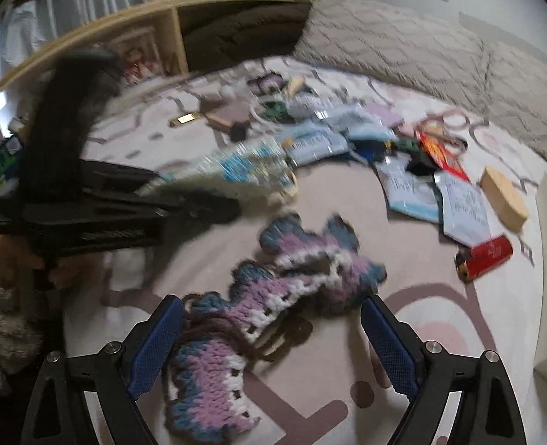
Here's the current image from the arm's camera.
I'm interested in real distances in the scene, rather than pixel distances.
Pixel 442,152 lies at a distance from pixel 180,173 of about twenty-seven centimetres.
The straight-line distance between pixel 248,226 and pixel 195,314 is eight centimetres.
Of pixel 442,152 and pixel 132,223, the more distant from the viewpoint is pixel 442,152.
From the viewpoint of this photo, pixel 195,314 is eleven centimetres away.
Looking at pixel 454,126 and pixel 473,182, the one further back is pixel 454,126.
Pixel 248,226 appears at a camera distance of eighteen centimetres.
As the crow flies, pixel 132,223 to pixel 454,126 is forty-eight centimetres.
Pixel 180,173 sits fifteen centimetres from the camera.
